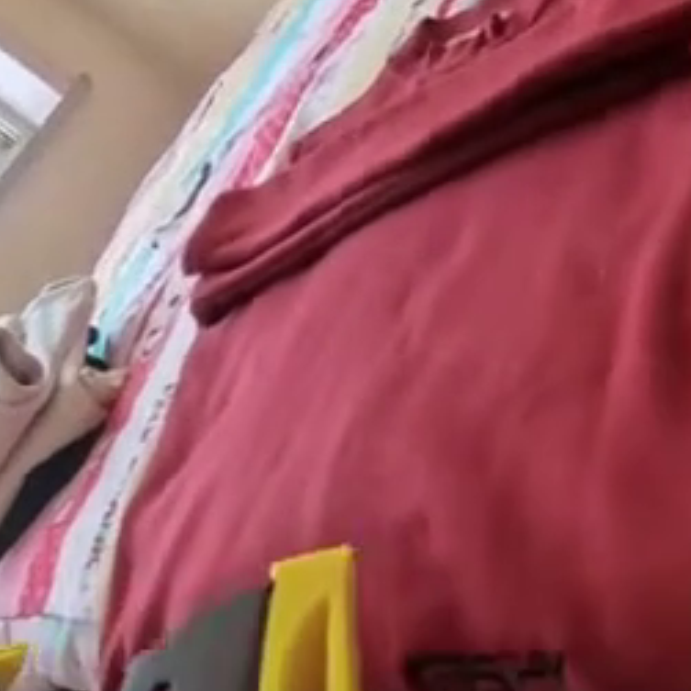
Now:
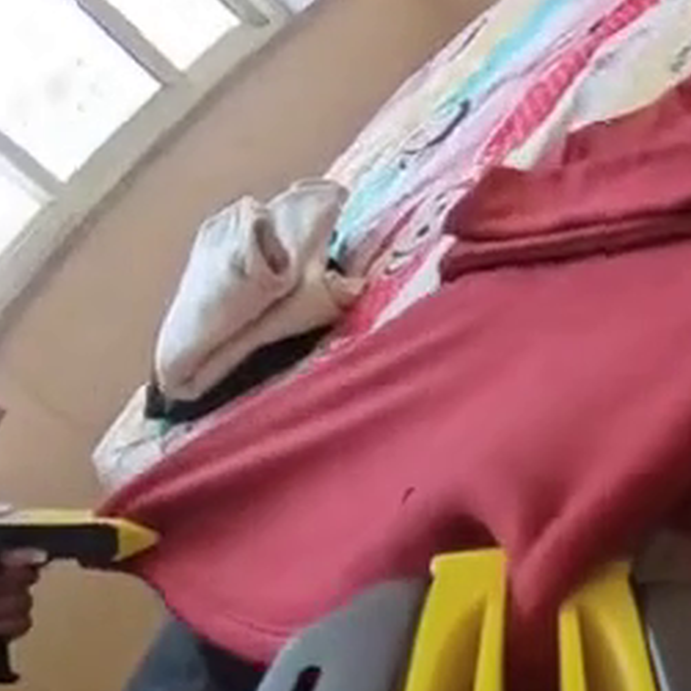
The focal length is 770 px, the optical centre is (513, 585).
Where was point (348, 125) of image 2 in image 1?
[105, 225]
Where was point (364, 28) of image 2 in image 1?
[107, 126]
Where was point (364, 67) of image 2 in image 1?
[118, 166]
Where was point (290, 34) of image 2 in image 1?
[36, 149]
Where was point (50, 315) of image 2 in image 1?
out of view
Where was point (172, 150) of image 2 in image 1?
out of view
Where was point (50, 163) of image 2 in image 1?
out of view
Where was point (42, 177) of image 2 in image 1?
out of view
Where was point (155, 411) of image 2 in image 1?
out of view
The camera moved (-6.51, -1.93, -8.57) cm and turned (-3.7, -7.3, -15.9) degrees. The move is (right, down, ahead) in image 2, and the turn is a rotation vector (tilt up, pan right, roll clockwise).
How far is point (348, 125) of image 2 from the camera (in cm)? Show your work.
Same point in image 1: (105, 225)
Lens distortion: too large to triangulate
Depth ~ 183.6 cm
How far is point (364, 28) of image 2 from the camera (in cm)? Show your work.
Same point in image 1: (107, 126)
Lens distortion: too large to triangulate
Depth ~ 179.9 cm
